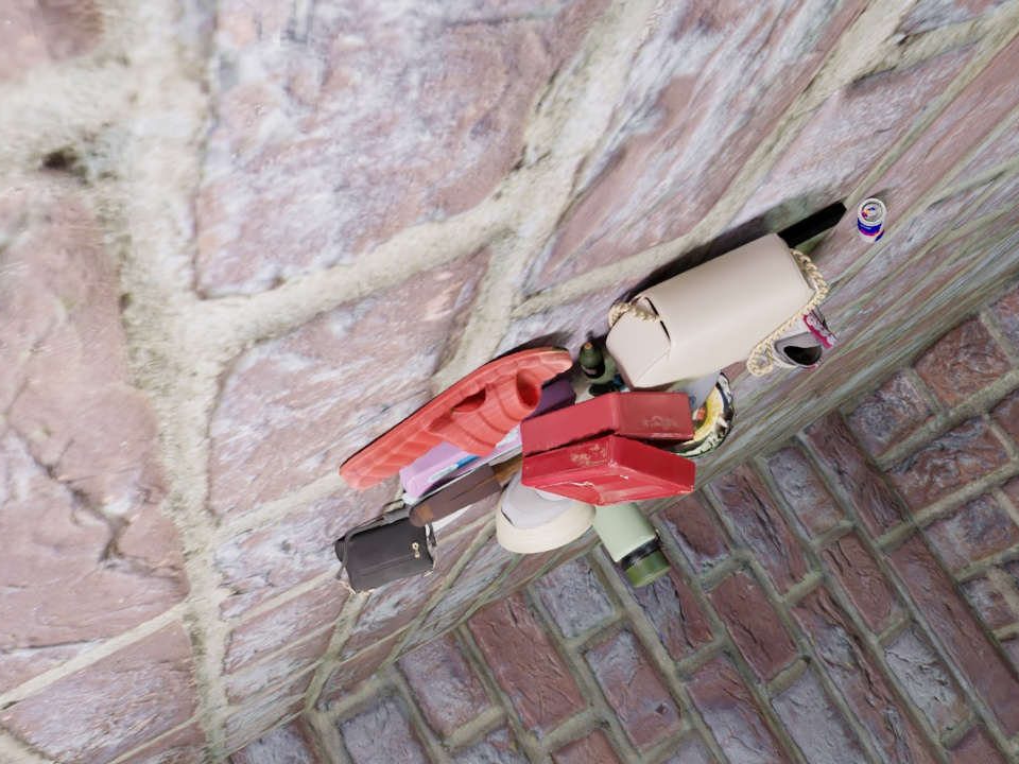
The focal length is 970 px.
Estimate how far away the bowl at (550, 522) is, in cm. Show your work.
Edge pixels: (495, 518), (594, 518)
Real size across the view ≈ 14.4 cm
Size in pixels = 594 - 495 = 99 px
Distance from the camera = focal length · real size / size in pixels = 970 · 14.4 / 99 = 141.1 cm
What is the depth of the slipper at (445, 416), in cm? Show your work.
Edge pixels: (363, 489), (564, 348)
Real size across the view ≈ 23.4 cm
Size in pixels = √((564 - 363)² + (489 - 348)²) = 246 px
Distance from the camera = focal length · real size / size in pixels = 970 · 23.4 / 246 = 92.3 cm
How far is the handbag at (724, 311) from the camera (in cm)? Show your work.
Edge pixels: (618, 371), (813, 280)
Real size across the view ≈ 22.2 cm
Size in pixels = √((813 - 618)² + (371 - 280)²) = 215 px
Distance from the camera = focal length · real size / size in pixels = 970 · 22.2 / 215 = 100.2 cm
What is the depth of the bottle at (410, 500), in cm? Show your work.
Edge pixels: (383, 514), (458, 478)
Real size across the view ≈ 10.0 cm
Size in pixels = √((458 - 383)² + (514 - 478)²) = 83 px
Distance from the camera = focal length · real size / size in pixels = 970 · 10.0 / 83 = 116.9 cm
